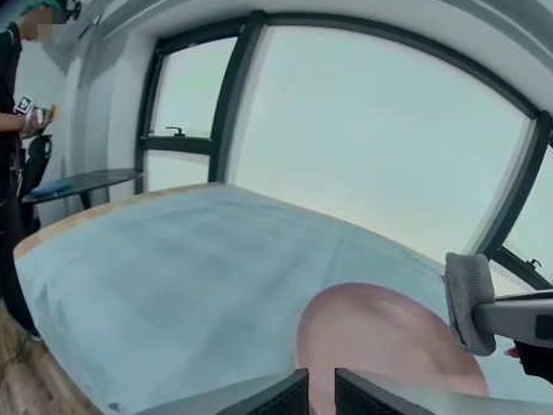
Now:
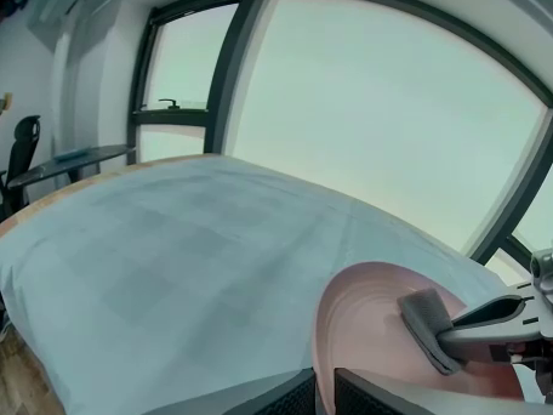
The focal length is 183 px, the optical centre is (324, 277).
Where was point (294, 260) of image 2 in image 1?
[288, 281]
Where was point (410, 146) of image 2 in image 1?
[399, 170]
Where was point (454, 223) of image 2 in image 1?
[445, 240]
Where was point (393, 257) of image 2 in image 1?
[379, 276]
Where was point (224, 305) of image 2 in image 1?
[232, 316]
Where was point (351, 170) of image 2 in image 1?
[345, 195]
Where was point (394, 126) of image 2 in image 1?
[384, 153]
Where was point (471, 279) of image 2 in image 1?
hidden
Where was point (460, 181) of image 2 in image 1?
[448, 200]
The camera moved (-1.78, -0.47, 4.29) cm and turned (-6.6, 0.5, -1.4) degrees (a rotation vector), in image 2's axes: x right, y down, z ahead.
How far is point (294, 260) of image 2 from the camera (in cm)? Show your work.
Match in image 1: (288, 281)
Lens distortion: small
Corrected for the turn = (288, 281) rotated by (6.6, -0.5, 1.4) degrees = (286, 259)
Disparity in x = 286 - 294 = -8 px, too small to triangulate
Depth by eye ≈ 22.4 cm
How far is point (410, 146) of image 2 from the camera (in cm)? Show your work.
Match in image 1: (399, 170)
Lens distortion: too large to triangulate
Depth by eye ≈ 72.1 cm
